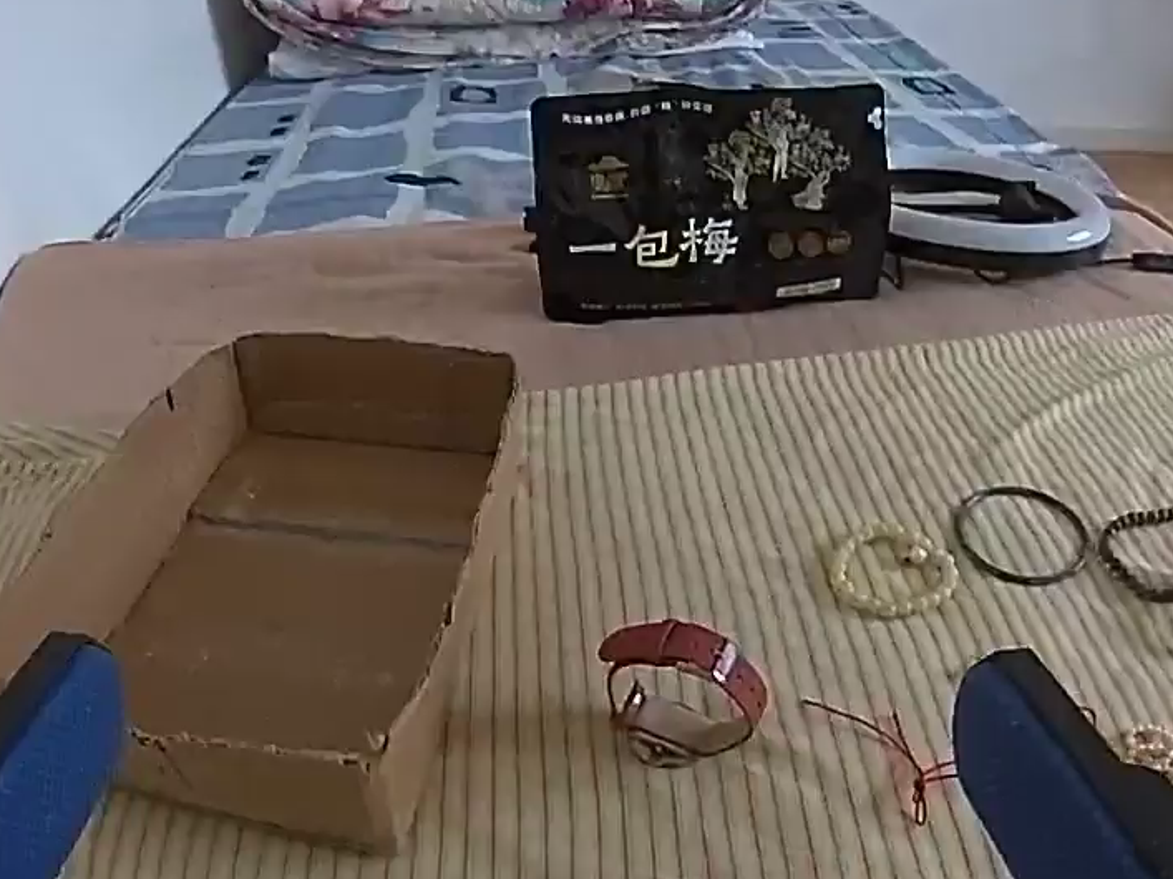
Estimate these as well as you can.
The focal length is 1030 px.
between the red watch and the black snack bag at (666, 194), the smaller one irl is the red watch.
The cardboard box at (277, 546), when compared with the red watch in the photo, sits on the left.
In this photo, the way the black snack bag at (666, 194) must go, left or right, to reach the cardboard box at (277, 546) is left.
